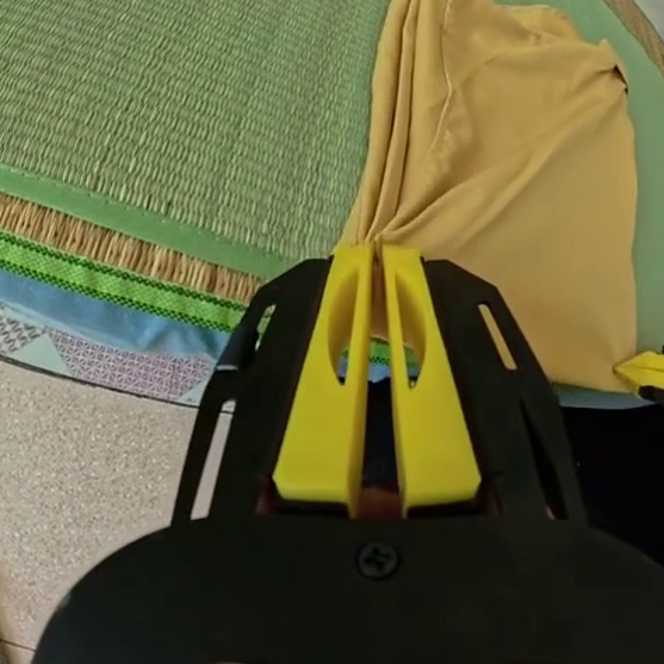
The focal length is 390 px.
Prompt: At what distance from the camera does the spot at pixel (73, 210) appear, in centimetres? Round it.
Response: 18 cm.

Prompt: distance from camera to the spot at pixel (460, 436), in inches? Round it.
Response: 3 in.

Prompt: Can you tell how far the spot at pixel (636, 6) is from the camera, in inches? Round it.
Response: 25 in.

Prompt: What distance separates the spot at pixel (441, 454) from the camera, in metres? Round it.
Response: 0.07 m.

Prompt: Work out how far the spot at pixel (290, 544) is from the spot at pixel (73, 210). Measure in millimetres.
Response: 197 mm.

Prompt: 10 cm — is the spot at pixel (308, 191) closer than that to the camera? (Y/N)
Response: N.

